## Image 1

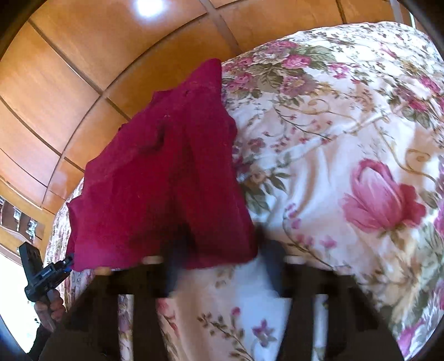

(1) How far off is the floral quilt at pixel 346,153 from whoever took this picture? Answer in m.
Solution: 0.105
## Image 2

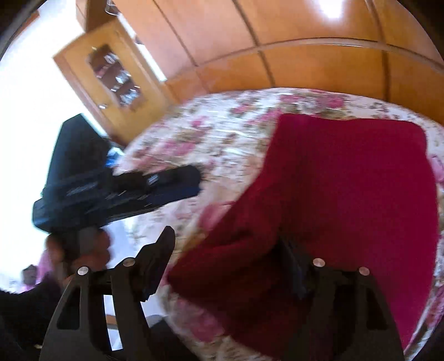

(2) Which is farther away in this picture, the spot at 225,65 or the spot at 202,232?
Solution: spot at 225,65
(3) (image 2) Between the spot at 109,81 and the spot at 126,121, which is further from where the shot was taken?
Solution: spot at 126,121
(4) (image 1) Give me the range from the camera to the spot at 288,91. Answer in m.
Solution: 0.177
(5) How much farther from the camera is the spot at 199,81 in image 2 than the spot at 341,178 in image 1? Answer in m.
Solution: 0.626
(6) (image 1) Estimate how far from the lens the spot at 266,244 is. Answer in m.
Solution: 0.098
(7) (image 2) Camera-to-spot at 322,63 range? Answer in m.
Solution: 0.305
